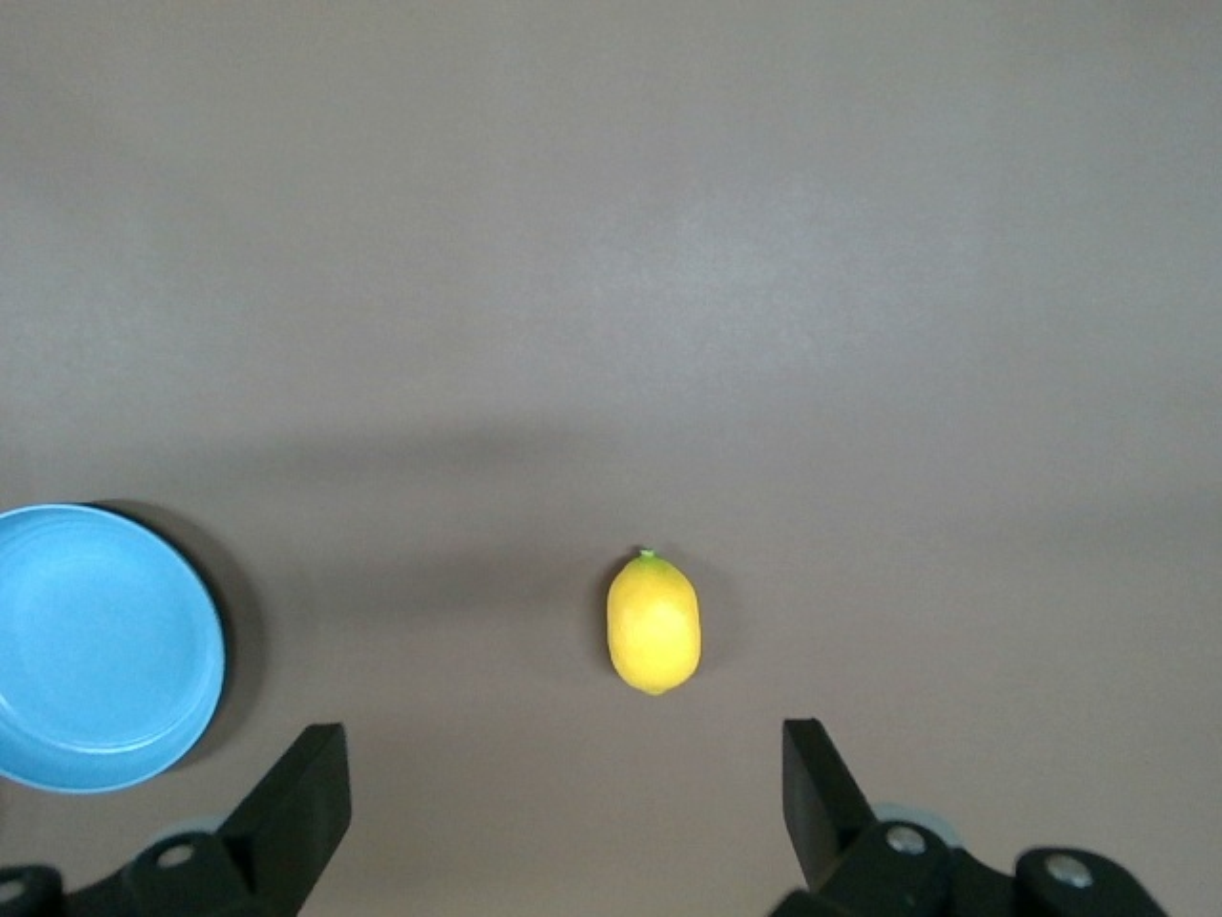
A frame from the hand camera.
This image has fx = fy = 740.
<question>What's your best estimate of how long the lemon seen at <652, 597> is? Answer in mm.</question>
<answer>88</answer>
<question>Tell me how wide the lemon seen at <652, 597> is. Answer in mm.</question>
<answer>57</answer>
<question>How far from the camera would you say the lemon seen at <652, 597> is? Answer in mm.</question>
<answer>455</answer>
